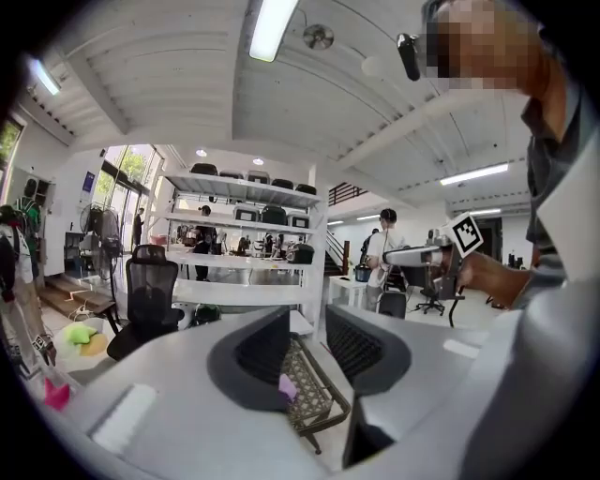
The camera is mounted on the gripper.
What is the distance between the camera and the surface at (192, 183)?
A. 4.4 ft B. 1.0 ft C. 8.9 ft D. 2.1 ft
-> A. 4.4 ft
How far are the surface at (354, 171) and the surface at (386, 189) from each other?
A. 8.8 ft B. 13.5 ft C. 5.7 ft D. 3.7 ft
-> D. 3.7 ft
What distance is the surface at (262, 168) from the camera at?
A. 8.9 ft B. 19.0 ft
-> B. 19.0 ft
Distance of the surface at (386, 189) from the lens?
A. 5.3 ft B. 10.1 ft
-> B. 10.1 ft
